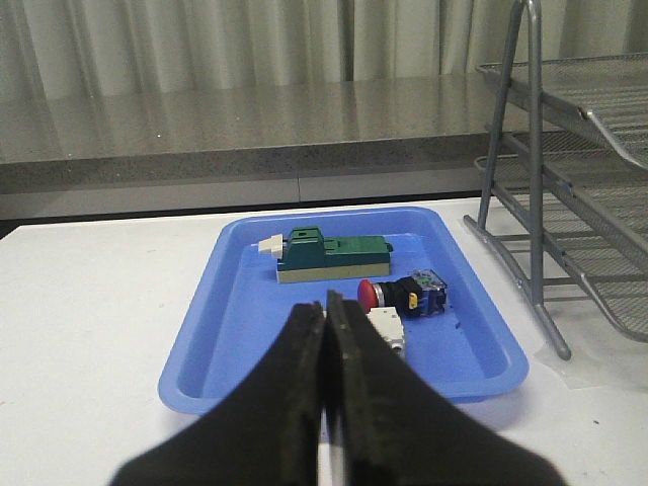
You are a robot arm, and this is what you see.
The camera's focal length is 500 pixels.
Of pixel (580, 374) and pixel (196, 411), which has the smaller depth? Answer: pixel (196, 411)
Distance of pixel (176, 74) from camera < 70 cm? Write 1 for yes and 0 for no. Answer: 0
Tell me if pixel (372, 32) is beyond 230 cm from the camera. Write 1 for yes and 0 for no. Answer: 0
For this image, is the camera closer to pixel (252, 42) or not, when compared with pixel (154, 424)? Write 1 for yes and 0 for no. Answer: 0
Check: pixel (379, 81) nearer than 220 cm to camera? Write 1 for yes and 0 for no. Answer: 1
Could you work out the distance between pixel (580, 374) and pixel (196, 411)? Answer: 28.1 cm
